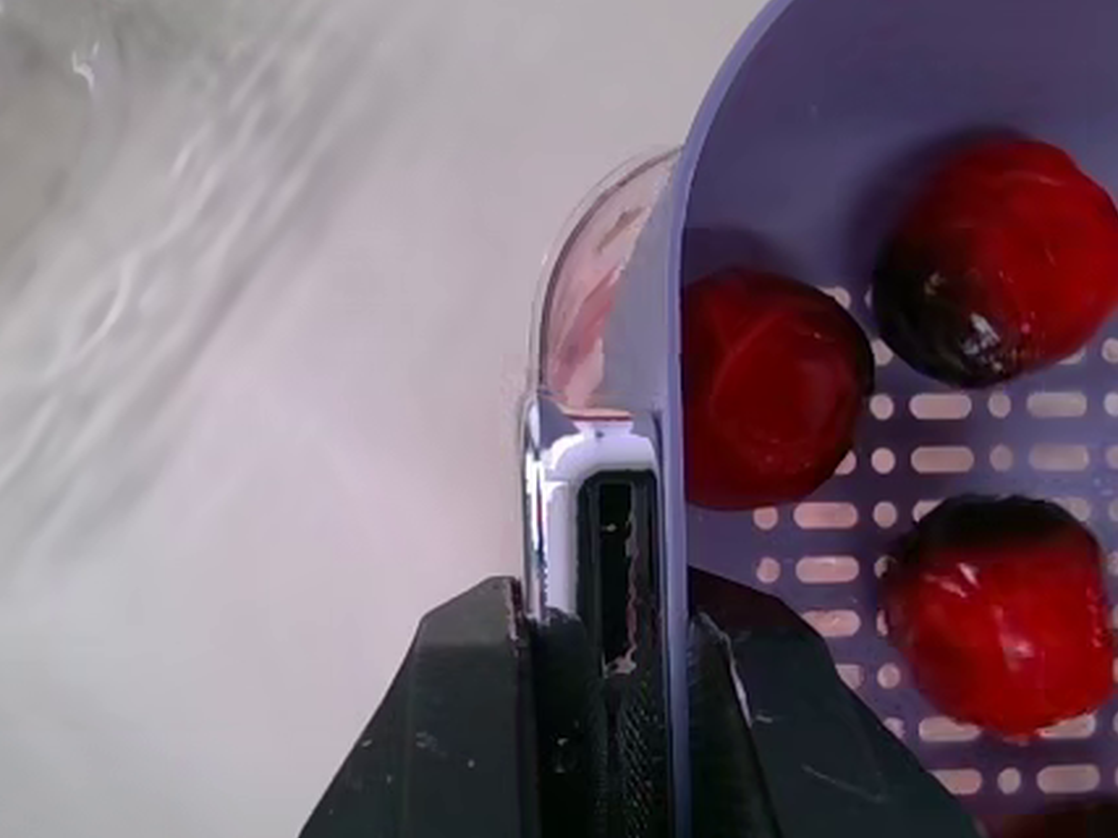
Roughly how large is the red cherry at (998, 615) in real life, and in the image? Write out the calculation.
Real size ≈ 2.9 cm
Endpoints: (998, 498), (998, 734)
Apparent size = 734 − 498 = 236 px
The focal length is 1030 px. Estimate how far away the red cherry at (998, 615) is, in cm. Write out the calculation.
Depth = focal length × real size / apparent size = 1030 × 2.9 / 236 = 12.7 cm
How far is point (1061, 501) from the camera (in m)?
0.134
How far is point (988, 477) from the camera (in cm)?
13.4
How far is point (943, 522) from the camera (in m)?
0.127
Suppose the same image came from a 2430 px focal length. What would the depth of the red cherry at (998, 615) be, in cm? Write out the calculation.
Depth = focal length × real size / apparent size = 2430 × 2.9 / 236 = 29.9 cm
